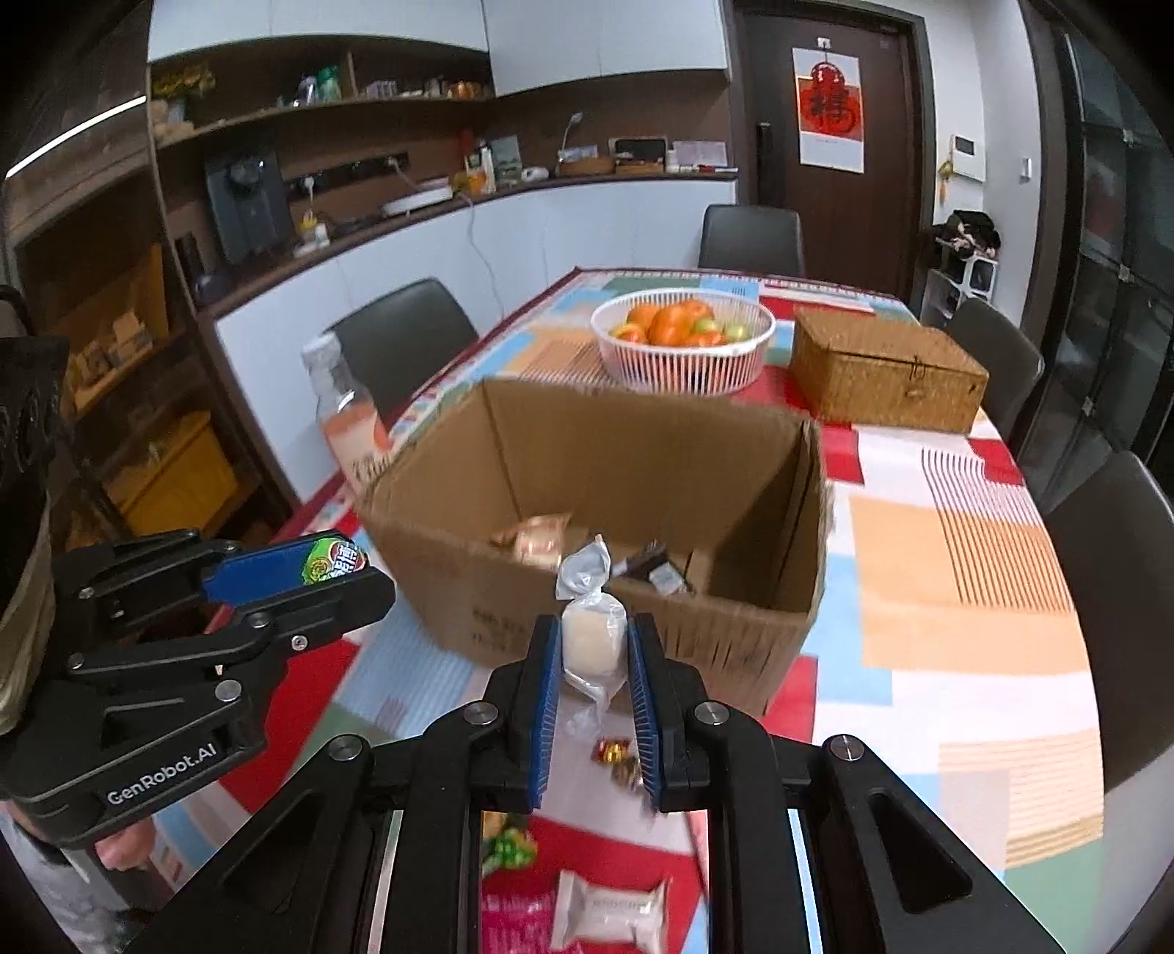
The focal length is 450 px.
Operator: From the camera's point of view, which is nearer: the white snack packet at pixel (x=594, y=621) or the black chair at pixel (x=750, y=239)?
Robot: white snack packet
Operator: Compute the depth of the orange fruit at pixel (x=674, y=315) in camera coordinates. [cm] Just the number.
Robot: 59.7
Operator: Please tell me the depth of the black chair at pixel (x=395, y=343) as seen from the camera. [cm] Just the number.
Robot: 85.4
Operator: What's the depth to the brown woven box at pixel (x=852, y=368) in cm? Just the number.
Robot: 43.6
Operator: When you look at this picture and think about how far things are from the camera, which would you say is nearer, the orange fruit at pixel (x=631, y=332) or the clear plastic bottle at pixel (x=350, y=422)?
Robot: clear plastic bottle
